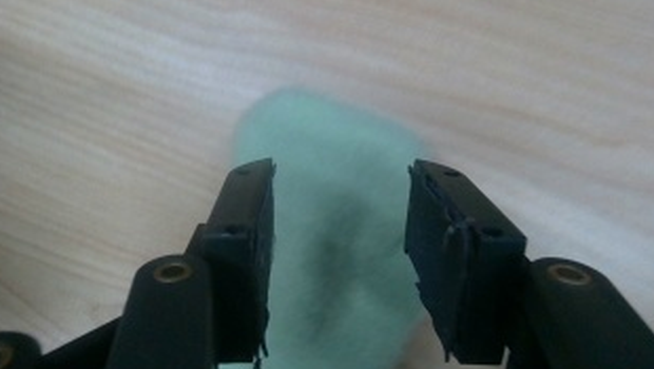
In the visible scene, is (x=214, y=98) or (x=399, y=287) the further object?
(x=214, y=98)

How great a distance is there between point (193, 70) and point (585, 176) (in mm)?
153

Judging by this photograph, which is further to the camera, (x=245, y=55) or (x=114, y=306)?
(x=245, y=55)

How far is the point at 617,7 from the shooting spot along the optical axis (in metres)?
0.190

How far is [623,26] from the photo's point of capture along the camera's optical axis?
0.614ft

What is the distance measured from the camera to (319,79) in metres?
0.181

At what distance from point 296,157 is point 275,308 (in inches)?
2.14

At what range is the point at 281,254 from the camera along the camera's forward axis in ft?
0.515

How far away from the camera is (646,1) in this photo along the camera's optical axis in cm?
19.1

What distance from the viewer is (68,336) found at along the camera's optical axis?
15.1 centimetres

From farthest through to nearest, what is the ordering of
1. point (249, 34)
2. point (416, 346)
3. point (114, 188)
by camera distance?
point (249, 34) → point (114, 188) → point (416, 346)

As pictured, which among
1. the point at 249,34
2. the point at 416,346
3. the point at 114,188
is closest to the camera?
the point at 416,346

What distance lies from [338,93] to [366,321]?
0.086m

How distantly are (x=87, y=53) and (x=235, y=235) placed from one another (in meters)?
0.154

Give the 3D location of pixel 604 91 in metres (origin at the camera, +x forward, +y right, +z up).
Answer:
(0.178, 0.104, 0.035)

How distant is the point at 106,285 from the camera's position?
0.156m

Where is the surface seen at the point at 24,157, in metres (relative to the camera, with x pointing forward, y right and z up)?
(0.171, -0.119, 0.011)

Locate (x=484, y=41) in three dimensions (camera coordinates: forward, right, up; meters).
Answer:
(0.186, 0.062, 0.057)

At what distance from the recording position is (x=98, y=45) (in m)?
0.187

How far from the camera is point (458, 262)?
0.079m

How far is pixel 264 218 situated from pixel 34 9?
17.6 centimetres

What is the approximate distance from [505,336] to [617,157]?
122mm

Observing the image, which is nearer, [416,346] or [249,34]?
[416,346]
